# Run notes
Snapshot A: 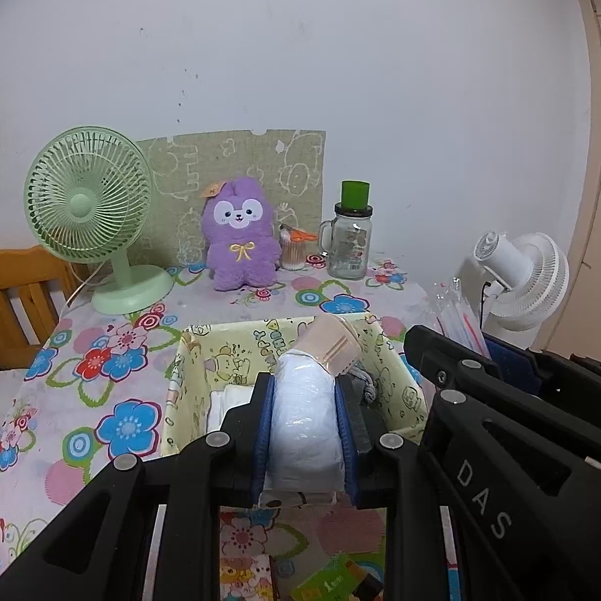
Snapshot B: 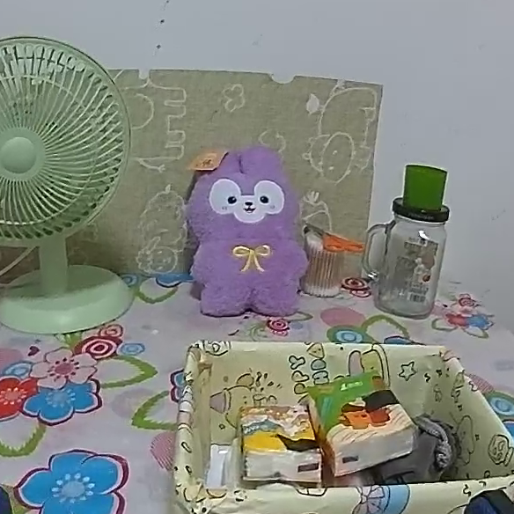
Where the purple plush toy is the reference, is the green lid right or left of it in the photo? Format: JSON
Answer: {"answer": "right"}
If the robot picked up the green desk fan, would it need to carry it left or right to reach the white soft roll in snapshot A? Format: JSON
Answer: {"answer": "right"}
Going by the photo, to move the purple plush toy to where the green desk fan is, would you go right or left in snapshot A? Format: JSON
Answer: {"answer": "left"}
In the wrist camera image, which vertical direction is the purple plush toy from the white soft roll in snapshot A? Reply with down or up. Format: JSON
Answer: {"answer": "up"}
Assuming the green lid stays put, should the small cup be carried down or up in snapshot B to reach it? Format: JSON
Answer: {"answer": "up"}
